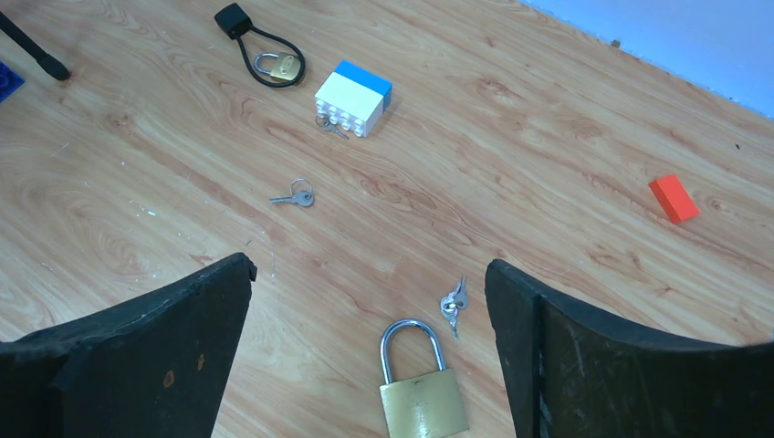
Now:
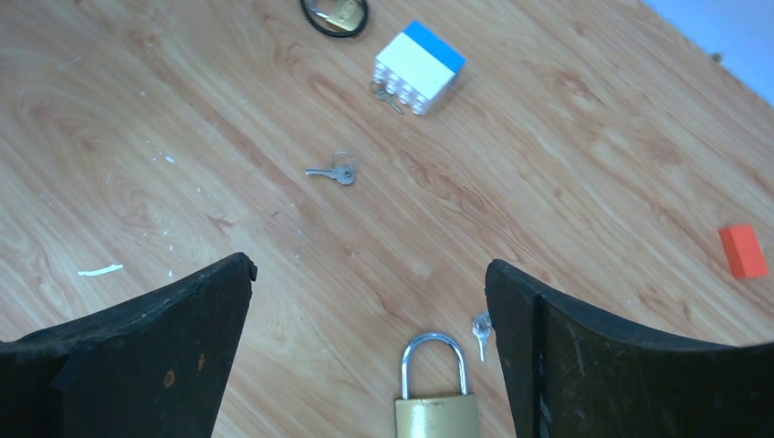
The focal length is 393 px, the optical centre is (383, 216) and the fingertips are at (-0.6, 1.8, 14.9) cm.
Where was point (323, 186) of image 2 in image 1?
[287, 211]
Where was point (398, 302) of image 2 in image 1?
[369, 299]
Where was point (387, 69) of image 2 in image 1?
[326, 104]
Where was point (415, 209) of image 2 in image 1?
[372, 216]
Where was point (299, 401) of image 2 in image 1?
[292, 403]
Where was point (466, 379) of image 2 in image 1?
[442, 356]
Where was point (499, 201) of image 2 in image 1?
[446, 195]
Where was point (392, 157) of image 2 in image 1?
[344, 176]
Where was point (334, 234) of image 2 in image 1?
[303, 251]
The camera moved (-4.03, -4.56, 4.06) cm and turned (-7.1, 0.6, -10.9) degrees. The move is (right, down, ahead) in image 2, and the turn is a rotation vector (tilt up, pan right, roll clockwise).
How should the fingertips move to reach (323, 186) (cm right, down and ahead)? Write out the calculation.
Match in image 1: (287, 211)
Lens distortion: small
Without the rotation = (287, 211) rotated by (7.1, -0.6, 10.9) degrees = (289, 143)
Parallax in y = 143 − 186 = -43 px
Pixels from centre = 143 − 216 = -73 px
Depth = (focal length × move down − pixels from centre × move ahead) / parallax = (393 × (-4.56) − (-73) × 4.06) / (-43) = (-1792.08 − (-296.38)) / (-43) = -1495.7 / (-43) = 34.8 cm
Right of the camera = (x − centre x) × depth / focal length = (323 − 383) × 34.8 / 393 = -5.3 cm
Down from the camera = (y − centre y) × depth / focal length = (186 − 216) × 34.8 / 393 = -2.7 cm
From the fingertips = (right, down, depth) − fingertips = (-5.3, -2.7, 34.8) − (-0.6, 1.8, 14.9) = (-4.7, -4.5, 19.9) cm
Between the fingers? no
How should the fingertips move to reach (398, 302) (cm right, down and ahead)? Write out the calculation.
Match in image 1: (369, 299)
Lens distortion: small
Without the rotation = (369, 299) rotated by (7.1, -0.6, 10.9) degrees = (355, 245)
Parallax in y = 245 − 302 = -57 px
Pixels from centre = 245 − 216 = 29 px
Depth = (focal length × move down − pixels from centre × move ahead) / parallax = (393 × (-4.56) − 29 × 4.06) / (-57) = (-1792.08 − 117.74) / (-57) = -1909.82 / (-57) = 33.5 cm
Right of the camera = (x − centre x) × depth / focal length = (398 − 383) × 33.5 / 393 = 1.3 cm
Down from the camera = (y − centre y) × depth / focal length = (302 − 216) × 33.5 / 393 = 7.3 cm
From the fingertips = (right, down, depth) − fingertips = (1.3, 7.3, 33.5) − (-0.6, 1.8, 14.9) = (1.9, 5.5, 18.6) cm
Between the fingers? no
